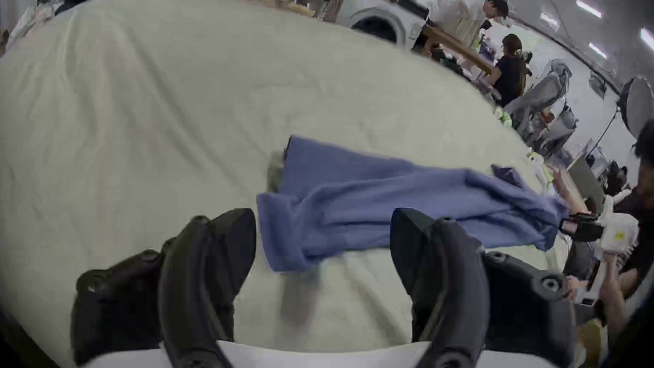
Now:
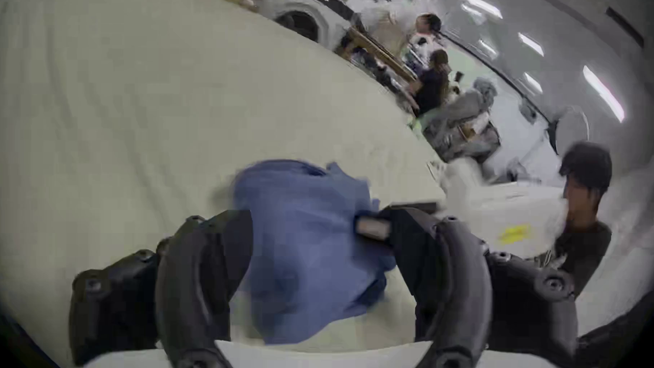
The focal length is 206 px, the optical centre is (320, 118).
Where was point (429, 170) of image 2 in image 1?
[523, 166]
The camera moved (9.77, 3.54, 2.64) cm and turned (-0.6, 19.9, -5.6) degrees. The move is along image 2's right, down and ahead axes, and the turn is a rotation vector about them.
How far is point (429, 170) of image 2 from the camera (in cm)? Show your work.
Same point in image 1: (523, 166)
Lens distortion: too large to triangulate
Estimated depth ≈ 67.4 cm
